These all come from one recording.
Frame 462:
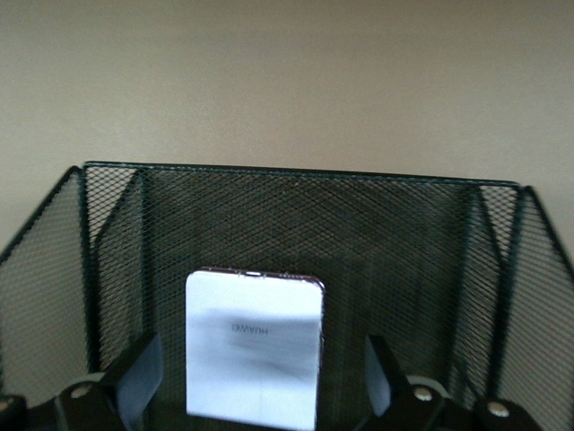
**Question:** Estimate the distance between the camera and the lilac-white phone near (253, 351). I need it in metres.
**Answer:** Around 0.188 metres.

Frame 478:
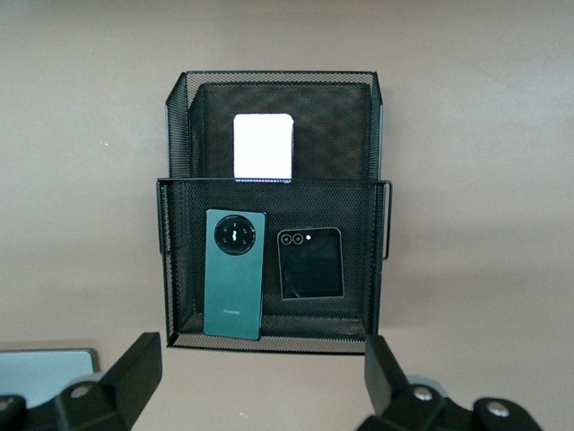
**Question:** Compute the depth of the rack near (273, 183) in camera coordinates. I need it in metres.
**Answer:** I'd say 0.401 metres.

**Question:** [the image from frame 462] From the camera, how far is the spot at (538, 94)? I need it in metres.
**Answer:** Its depth is about 0.235 metres.

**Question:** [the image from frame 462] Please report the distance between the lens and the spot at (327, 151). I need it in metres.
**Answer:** The depth is 0.250 metres.

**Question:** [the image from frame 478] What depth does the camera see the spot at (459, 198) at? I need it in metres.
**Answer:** Its depth is about 0.511 metres.

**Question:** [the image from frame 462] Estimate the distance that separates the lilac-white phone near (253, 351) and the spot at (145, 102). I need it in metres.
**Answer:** It comes to 0.192 metres.

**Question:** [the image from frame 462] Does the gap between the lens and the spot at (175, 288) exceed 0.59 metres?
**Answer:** No

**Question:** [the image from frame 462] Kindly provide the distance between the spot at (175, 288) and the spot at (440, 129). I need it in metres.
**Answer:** They're about 0.229 metres apart.

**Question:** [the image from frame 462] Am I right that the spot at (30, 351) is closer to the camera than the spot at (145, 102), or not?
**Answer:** Yes

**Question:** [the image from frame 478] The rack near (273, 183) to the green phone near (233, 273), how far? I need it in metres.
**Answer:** About 0.114 metres apart.

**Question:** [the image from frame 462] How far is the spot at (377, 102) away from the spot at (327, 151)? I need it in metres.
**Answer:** roughly 0.049 metres

